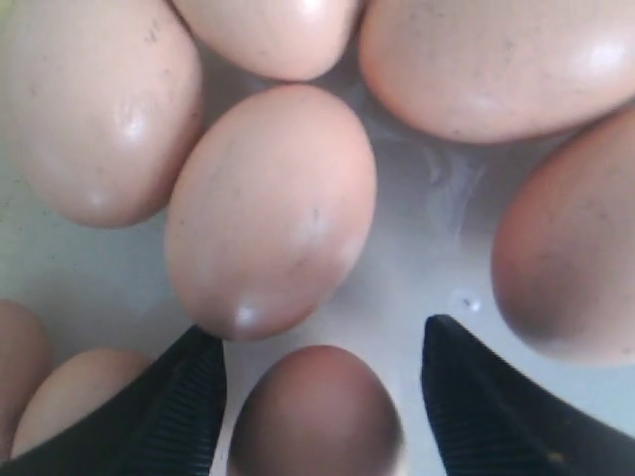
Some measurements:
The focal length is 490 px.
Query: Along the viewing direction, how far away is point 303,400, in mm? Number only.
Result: 98
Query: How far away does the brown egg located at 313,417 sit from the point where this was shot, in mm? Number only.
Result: 96
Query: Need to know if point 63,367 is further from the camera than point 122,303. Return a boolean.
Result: False
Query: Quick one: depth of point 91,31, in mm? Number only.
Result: 94
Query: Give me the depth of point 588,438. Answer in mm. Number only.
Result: 68
